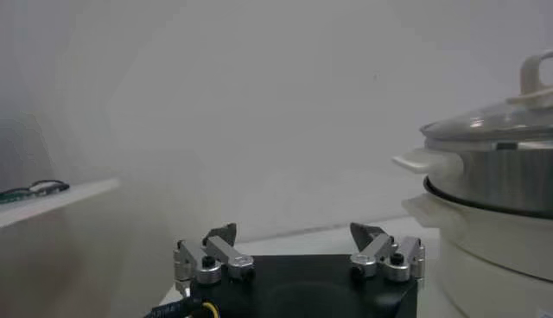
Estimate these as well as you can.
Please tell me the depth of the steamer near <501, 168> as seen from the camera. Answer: I'd estimate 238 mm.
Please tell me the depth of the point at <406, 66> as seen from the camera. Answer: I'd estimate 618 mm.
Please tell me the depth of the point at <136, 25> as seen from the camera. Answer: I'd estimate 630 mm.
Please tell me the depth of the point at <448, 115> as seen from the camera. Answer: I'd estimate 627 mm.
